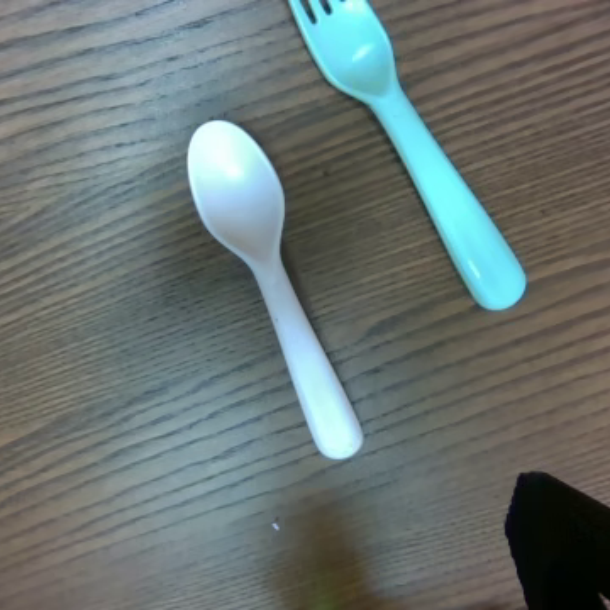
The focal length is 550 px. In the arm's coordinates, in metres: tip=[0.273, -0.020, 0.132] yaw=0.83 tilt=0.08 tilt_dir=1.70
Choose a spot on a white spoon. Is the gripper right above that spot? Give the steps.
White spoon: at (238, 194)
Spot straight below the gripper: (222, 264)
Error right in the image ≈ 0.005 m
Error up in the image ≈ 0.032 m
Image right, in the arm's axes = (cos(yaw), sin(yaw)) = (cos(0.83), sin(0.83)) = (0.675, 0.738)
Image up, in the arm's axes = (-sin(yaw), cos(yaw)) = (-0.738, 0.675)
Move = error right × image right + error up × image up = 0.005 × (0.675, 0.738) + 0.032 × (-0.738, 0.675) = (-0.020, 0.025) m
Target = tip + move = (0.273, -0.020) + (-0.020, 0.025) = (0.253, 0.005) m
Distance to move = √((-0.020)² + 0.025²) = 0.032 m
Lined up (within 0.02 m)? 0.032 ≥ 0.02, so no
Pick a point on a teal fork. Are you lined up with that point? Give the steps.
Teal fork: at (343, 33)
Spot straight below the gripper: (222, 264)
Error right in the image ≈ 0.041 m
Error up in the image ≈ 0.087 m
Image right, in the arm's axes = (cos(yaw), sin(yaw)) = (cos(0.83), sin(0.83)) = (0.675, 0.738)
Image up, in the arm's axes = (-sin(yaw), cos(yaw)) = (-0.738, 0.675)
Move = error right × image right + error up × image up = 0.041 × (0.675, 0.738) + 0.087 × (-0.738, 0.675) = (-0.037, 0.089) m
Target = tip + move = (0.273, -0.020) + (-0.037, 0.089) = (0.236, 0.069) m
Distance to move = √((-0.037)² + 0.089²) = 0.096 m
Lined up (within 0.02 m)? 0.096 ≥ 0.02, so no
